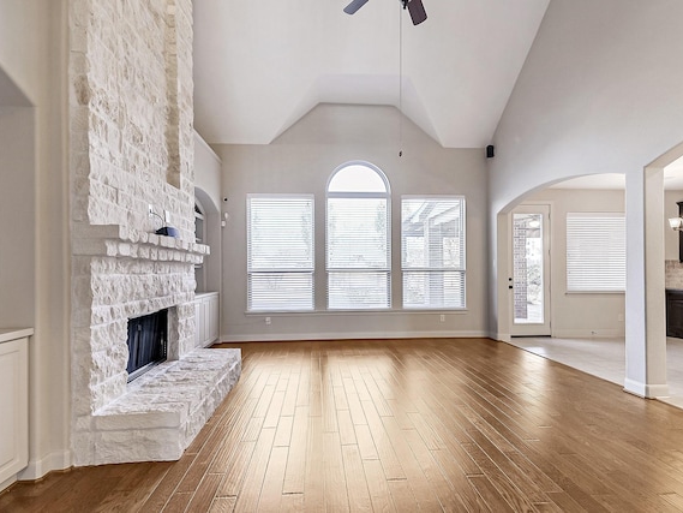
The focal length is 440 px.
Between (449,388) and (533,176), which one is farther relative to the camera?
(533,176)

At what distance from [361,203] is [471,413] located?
455 centimetres

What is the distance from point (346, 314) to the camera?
7.52 metres

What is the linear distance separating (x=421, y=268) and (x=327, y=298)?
1.74m

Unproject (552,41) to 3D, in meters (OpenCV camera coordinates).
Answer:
(2.76, -2.81, 5.78)

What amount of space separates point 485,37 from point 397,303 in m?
4.27

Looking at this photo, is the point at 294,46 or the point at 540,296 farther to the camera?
the point at 540,296

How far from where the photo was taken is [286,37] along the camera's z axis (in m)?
6.01

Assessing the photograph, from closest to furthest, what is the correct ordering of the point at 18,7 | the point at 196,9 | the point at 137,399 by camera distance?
1. the point at 18,7
2. the point at 137,399
3. the point at 196,9

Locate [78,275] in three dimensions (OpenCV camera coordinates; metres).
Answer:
(-1.66, 0.12, 2.78)

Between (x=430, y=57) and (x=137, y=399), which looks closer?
(x=137, y=399)

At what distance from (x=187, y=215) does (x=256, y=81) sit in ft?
9.01

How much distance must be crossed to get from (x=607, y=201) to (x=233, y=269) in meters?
6.86

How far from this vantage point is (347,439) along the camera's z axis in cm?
321

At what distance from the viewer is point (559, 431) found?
334cm

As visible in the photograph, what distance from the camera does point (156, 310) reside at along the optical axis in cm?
387

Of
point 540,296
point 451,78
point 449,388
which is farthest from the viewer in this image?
point 540,296

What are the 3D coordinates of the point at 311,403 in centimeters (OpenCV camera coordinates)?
(-28, 135, 407)

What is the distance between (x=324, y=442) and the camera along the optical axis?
124 inches

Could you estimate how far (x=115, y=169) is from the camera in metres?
3.21

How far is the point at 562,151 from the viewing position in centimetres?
549

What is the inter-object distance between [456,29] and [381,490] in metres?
5.94

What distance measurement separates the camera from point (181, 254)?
429cm
